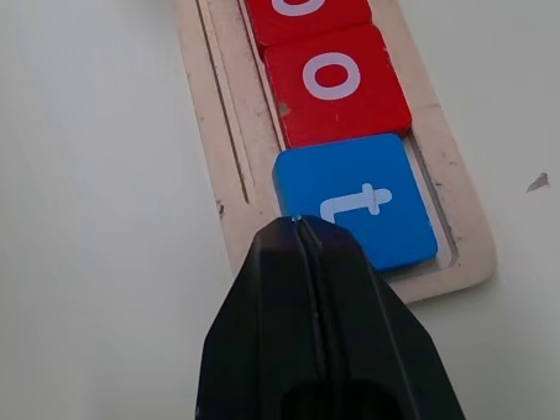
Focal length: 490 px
How far is pixel (127, 415) from me, looking through this camera? In centimeters, please. Answer in JSON. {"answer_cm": 10.5}
Give me the range from the camera to pixel (514, 320). In centimeters, please. Answer in JSON. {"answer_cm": 11.2}
How much distance separates the camera from pixel (40, 287)? In centimeters, please. Answer in JSON. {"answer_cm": 11.1}
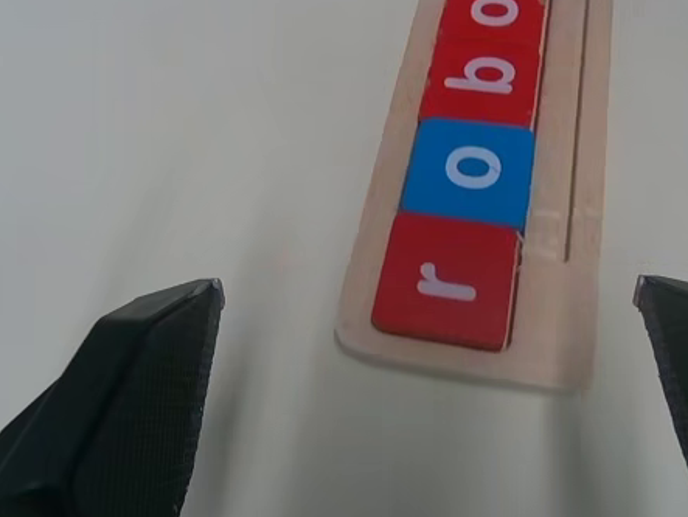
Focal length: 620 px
How far is pixel (241, 407) from me, looking through this camera? In centimeters, please. Answer in JSON. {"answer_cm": 13.3}
Give me the range from the camera to pixel (612, 171). In centimeters, please. Answer in JSON. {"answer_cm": 14.5}
How much distance separates the camera from pixel (626, 185)? In centimeters, please. Answer in JSON. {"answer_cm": 14.2}
